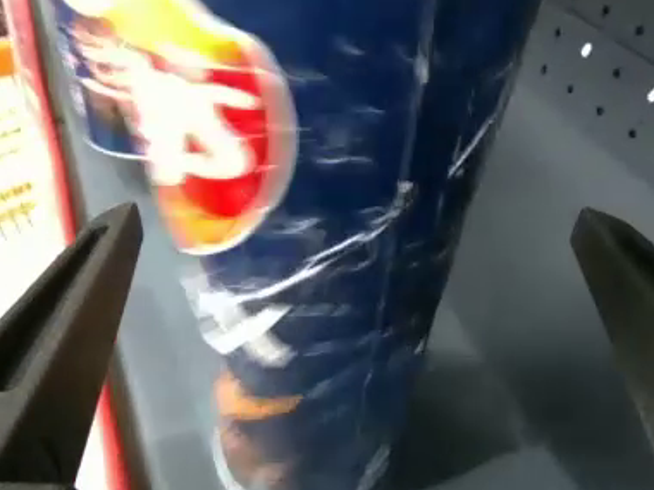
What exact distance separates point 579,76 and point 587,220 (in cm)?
27.7

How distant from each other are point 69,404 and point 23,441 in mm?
15

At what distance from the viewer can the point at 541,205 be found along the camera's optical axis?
316 millimetres

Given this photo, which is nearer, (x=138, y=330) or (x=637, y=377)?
(x=637, y=377)

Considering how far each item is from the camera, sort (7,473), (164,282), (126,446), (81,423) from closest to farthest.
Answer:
(7,473), (81,423), (126,446), (164,282)

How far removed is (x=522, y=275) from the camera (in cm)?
28.3

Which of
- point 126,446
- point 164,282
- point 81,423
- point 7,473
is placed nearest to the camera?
point 7,473

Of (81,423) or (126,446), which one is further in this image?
(126,446)

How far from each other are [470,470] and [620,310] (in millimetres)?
138

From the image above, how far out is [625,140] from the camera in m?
0.330

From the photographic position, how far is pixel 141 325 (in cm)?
25.1

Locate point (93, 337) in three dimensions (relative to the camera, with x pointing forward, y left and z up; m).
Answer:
(0.096, 0.040, -0.016)

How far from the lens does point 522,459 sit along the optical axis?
22.2 centimetres

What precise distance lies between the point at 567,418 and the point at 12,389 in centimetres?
21.9

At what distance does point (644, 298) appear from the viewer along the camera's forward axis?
0.096 m

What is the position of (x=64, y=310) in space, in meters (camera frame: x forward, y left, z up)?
(0.090, 0.042, -0.010)

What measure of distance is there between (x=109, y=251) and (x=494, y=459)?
0.180m

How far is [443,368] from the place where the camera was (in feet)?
0.816

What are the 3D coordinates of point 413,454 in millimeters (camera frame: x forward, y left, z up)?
(223, -34, -83)

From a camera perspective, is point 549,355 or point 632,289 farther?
point 549,355

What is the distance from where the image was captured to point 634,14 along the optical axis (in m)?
0.309

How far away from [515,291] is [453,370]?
0.057 meters

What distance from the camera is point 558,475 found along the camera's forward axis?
0.218 meters
